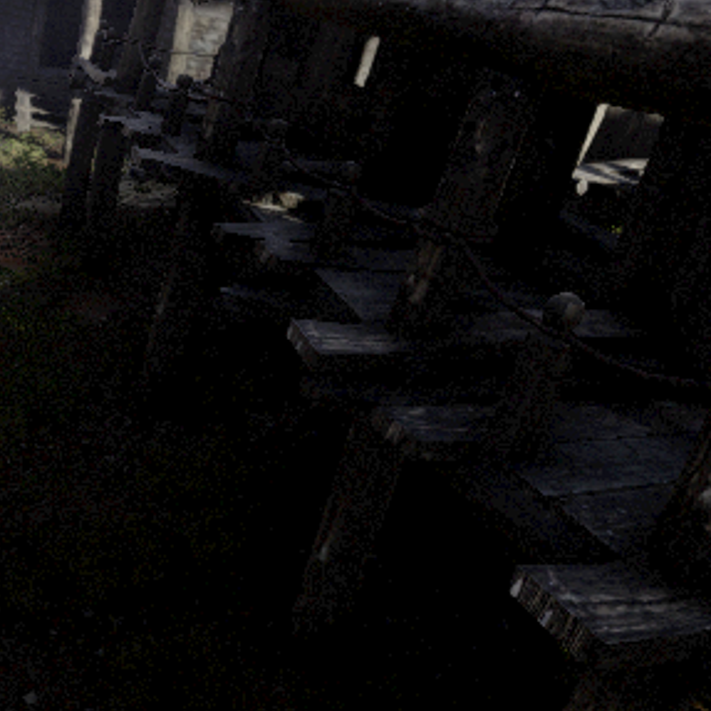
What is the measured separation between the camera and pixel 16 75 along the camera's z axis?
75.0 ft

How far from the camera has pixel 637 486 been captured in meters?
4.45

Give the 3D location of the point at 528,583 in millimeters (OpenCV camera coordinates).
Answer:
(685, 925, 3349)

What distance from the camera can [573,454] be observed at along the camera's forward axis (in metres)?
4.69

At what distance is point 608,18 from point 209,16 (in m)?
18.1

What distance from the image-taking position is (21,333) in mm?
10528

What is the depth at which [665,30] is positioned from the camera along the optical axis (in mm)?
3865

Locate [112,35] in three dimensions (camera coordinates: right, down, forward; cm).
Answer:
(-413, -539, 1287)

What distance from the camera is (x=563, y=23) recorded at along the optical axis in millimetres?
4417

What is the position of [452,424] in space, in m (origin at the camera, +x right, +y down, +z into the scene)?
(0.53, 0.40, 4.72)

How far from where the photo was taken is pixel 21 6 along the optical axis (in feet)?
72.8

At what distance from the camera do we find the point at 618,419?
5.30 m

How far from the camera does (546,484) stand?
14.0ft
